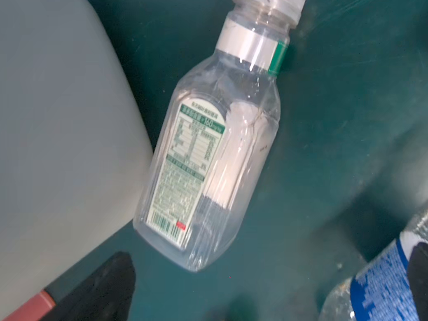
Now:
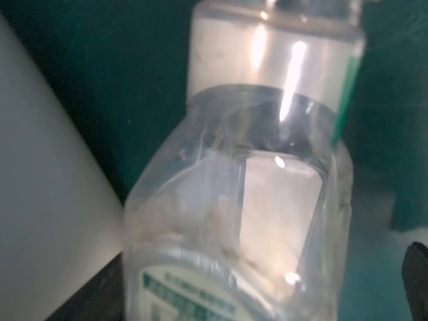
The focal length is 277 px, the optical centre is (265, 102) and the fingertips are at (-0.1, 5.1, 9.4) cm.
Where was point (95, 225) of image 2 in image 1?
[133, 152]
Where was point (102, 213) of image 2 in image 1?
[139, 145]
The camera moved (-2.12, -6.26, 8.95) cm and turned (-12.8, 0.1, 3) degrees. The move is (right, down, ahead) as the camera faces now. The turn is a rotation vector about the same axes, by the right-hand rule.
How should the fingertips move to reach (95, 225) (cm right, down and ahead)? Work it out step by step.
In image 1: (133, 152)
Lens distortion: small
Corrected for the turn = (133, 152) rotated by (12.8, -0.1, -3) degrees = (136, 96)
Shift in y = 96 − 225 = -129 px
Pixels from centre = 96 − 102 = -6 px
Depth = (focal length × move down − pixels from centre × move ahead) ÷ shift = (277 × (-6.26) − (-6) × 8.95) ÷ (-129) = (-1734.02 − (-53.7)) ÷ (-129) = -1680.32 ÷ (-129) = 13.0 cm
Right of the camera ≈ -7.9 cm
Down from the camera ≈ 5.3 cm
From the fingertips = (right, down, depth) − fingertips = (-7.9, 5.3, 13.0) − (-0.1, 5.1, 9.4) = (-7.8, 0.2, 3.6) cm
Would closing now pinch that exact spot? no
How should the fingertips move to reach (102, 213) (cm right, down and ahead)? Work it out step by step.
In image 1: (139, 145)
Lens distortion: small
Corrected for the turn = (139, 145) rotated by (12.8, -0.1, -3) degrees = (141, 89)
Shift in y = 89 − 213 = -124 px
Pixels from centre = 89 − 102 = -13 px
Depth = (focal length × move down − pixels from centre × move ahead) ÷ shift = (277 × (-6.26) − (-13) × 8.95) ÷ (-124) = (-1734.02 − (-116.35)) ÷ (-124) = -1617.67 ÷ (-124) = 13.0 cm
Right of the camera ≈ -7.6 cm
Down from the camera ≈ 4.8 cm
From the fingertips = (right, down, depth) − fingertips = (-7.6, 4.8, 13.0) − (-0.1, 5.1, 9.4) = (-7.5, -0.3, 3.6) cm
Would closing now pinch that exact spot? no
